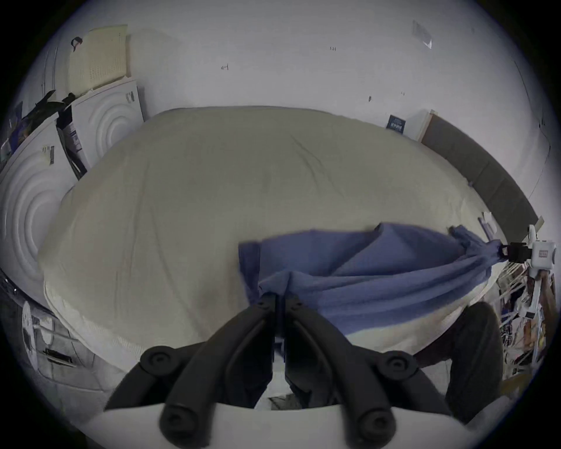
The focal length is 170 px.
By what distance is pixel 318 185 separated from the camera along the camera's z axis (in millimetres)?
318

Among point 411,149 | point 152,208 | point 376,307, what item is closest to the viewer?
point 376,307

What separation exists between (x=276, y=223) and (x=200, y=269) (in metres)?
0.127

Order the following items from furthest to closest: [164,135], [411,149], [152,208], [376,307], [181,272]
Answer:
[411,149] > [164,135] > [152,208] > [181,272] > [376,307]

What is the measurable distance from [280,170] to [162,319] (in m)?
0.332

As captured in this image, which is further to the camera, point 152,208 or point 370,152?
point 370,152

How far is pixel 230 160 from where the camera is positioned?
35.1 cm

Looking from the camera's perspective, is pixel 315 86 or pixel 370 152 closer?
pixel 370 152

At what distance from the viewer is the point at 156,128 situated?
0.525 m

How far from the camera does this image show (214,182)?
0.977 feet

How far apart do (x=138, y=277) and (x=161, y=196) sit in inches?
6.39

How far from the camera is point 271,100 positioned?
34.21 inches

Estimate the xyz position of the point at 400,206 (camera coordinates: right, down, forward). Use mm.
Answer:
(272, -42, 312)

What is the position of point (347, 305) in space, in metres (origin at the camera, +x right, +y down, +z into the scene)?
(0.069, 0.083, 0.150)

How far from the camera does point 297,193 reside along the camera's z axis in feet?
0.971

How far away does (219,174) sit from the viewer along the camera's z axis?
31.4 centimetres

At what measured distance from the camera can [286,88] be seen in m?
0.812

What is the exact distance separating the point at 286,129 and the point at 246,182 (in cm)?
34.6

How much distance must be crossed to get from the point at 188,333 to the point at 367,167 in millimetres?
525

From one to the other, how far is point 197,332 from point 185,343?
2.0cm

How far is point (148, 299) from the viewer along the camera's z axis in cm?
15.4

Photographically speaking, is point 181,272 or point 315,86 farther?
point 315,86

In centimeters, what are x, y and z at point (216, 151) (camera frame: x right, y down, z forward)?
(-16.4, -18.8, 37.7)
